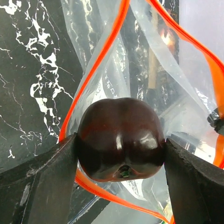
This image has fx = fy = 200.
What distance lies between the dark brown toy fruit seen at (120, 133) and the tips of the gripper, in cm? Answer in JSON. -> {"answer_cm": 3}
